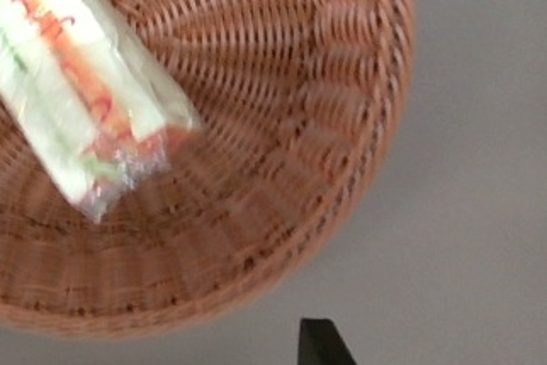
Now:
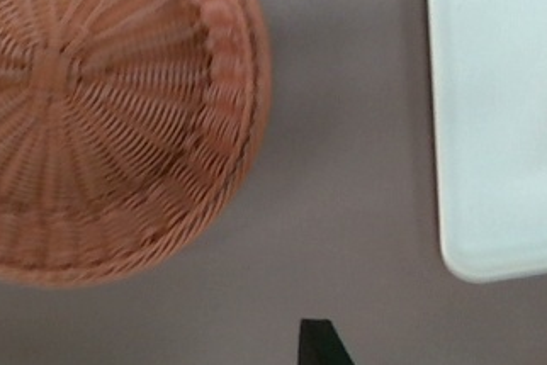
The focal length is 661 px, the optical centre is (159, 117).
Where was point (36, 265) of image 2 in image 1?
[85, 309]
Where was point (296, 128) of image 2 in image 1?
[423, 104]
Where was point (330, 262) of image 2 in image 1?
[467, 282]
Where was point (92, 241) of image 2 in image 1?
[160, 272]
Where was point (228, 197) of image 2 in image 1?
[356, 200]
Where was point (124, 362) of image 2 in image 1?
out of view
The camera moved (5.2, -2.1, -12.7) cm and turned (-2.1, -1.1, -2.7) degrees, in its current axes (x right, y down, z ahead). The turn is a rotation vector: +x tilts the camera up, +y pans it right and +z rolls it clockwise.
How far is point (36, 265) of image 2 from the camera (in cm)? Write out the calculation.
Match in image 1: (85, 309)
Lens distortion: small
Corrected for the turn = (85, 309) rotated by (2.1, 1.1, 2.7) degrees = (90, 279)
Shift in x = 90 − 36 = 54 px
Pixels from centre = 90 − 159 = -69 px
Depth = (focal length × move right − pixels from centre × move ahead) / shift = (661 × 5.2 − (-69) × (-12.7)) / 54 = (3437.2 − 876.3) / 54 = 2560.9 / 54 = 47.4 cm
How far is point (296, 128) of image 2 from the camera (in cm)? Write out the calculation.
Match in image 1: (423, 104)
Lens distortion: small
Corrected for the turn = (423, 104) rotated by (2.1, 1.1, 2.7) degrees = (439, 92)
Shift in x = 439 − 296 = 143 px
Pixels from centre = 439 − 159 = 280 px
Depth = (focal length × move right − pixels from centre × move ahead) / shift = (661 × 5.2 − 280 × (-12.7)) / 143 = (3437.2 − (-3556)) / 143 = 6993.2 / 143 = 48.9 cm
